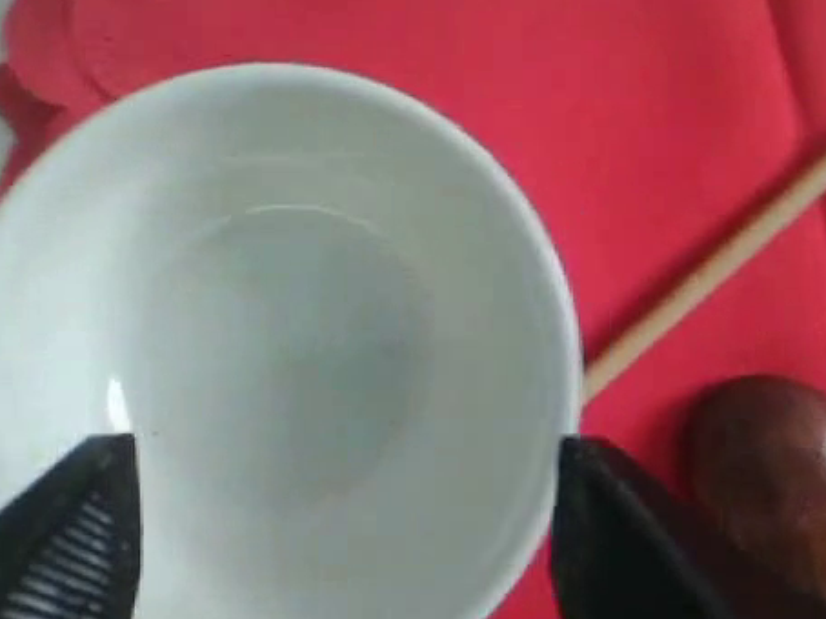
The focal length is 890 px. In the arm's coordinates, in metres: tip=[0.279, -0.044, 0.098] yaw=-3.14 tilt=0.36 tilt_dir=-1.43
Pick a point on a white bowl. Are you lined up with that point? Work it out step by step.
White bowl: at (259, 339)
Where the gripper would land: (372, 386)
Gap right in the image ~ -0.029 m
Gap up in the image ~ 0.012 m
Image right, in the arm's axes = (cos(yaw), sin(yaw)) = (cos(-3.14), sin(-3.14)) = (-1.000, -0.002)
Image up, in the arm's axes = (-sin(yaw), cos(yaw)) = (0.002, -1.000)
Move = gap right * image right + gap up * image up = -0.029 * (-1.000, -0.002) + 0.012 * (0.002, -1.000) = (0.029, -0.012) m
Target = tip + move = (0.279, -0.044) + (0.029, -0.012) = (0.308, -0.056) m
Distance to move = sqrt(0.029**2 + (-0.012)**2) = 0.031 m
Lined up (within 0.02 m)? 0.031 >= 0.02, so no
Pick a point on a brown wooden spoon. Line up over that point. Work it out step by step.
Brown wooden spoon: at (785, 487)
Where the gripper would land: (372, 386)
Gap right in the image ~ 0.095 m
Gap up in the image ~ -0.019 m
Image right, in the arm's axes = (cos(yaw), sin(yaw)) = (cos(-3.14), sin(-3.14)) = (-1.000, -0.002)
Image up, in the arm's axes = (-sin(yaw), cos(yaw)) = (0.002, -1.000)
Move = gap right * image right + gap up * image up = 0.095 * (-1.000, -0.002) + (-0.019) * (0.002, -1.000) = (-0.095, 0.019) m
Target = tip + move = (0.279, -0.044) + (-0.095, 0.019) = (0.184, -0.025) m
Distance to move = sqrt((-0.095)**2 + 0.019**2) = 0.097 m
Lined up to begin with (within 0.02 m)? 0.097 >= 0.02, so no
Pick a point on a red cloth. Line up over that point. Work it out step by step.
Red cloth: at (493, 48)
Where the gripper would land: (372, 386)
Gap right in the image ~ 0.031 m
Gap up in the image ~ 0.087 m
Image right, in the arm's axes = (cos(yaw), sin(yaw)) = (cos(-3.14), sin(-3.14)) = (-1.000, -0.002)
Image up, in the arm's axes = (-sin(yaw), cos(yaw)) = (0.002, -1.000)
Move = gap right * image right + gap up * image up = 0.031 * (-1.000, -0.002) + 0.087 * (0.002, -1.000) = (-0.031, -0.087) m
Target = tip + move = (0.279, -0.044) + (-0.031, -0.087) = (0.248, -0.131) m
Distance to move = sqrt((-0.031)**2 + (-0.087)**2) = 0.092 m
Lined up to begin with (within 0.02 m)? 0.092 >= 0.02, so no
